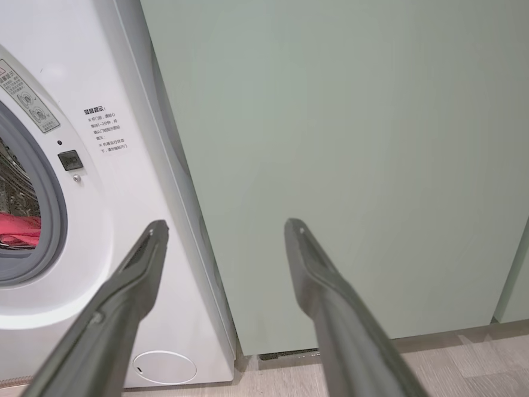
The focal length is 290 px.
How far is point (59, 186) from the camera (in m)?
0.371
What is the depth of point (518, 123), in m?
0.312
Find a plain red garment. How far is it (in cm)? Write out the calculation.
Pixel: (10, 230)
Endpoints: (8, 245), (12, 215)
Apparent span = sqrt((12 - 8)**2 + (245 - 215)**2) = 30 px
Actual span ~ 5.3 cm
Depth = focal length * actual span / apparent span = 290 * 5.3 / 30 = 51.2 cm
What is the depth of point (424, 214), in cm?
37.2
